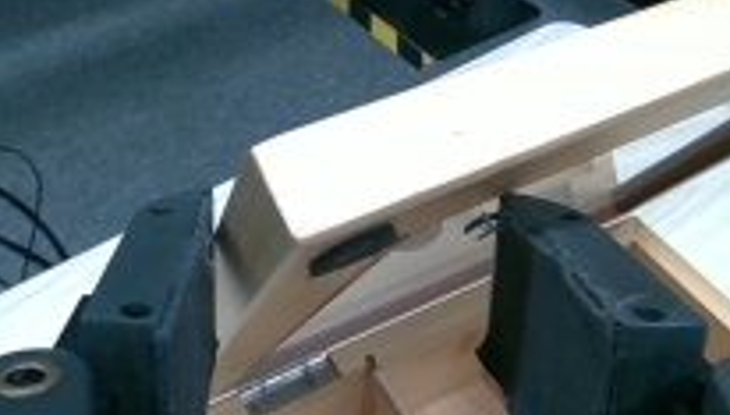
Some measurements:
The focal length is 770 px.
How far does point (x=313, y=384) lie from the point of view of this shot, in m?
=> approximately 0.305 m
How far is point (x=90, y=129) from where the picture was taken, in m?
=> approximately 1.470 m
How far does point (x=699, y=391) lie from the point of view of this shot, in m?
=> approximately 0.077 m
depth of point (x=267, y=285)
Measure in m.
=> approximately 0.095 m
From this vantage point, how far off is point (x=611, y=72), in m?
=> approximately 0.103 m
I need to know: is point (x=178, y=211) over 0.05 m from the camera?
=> yes
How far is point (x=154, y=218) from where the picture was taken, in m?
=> approximately 0.095 m
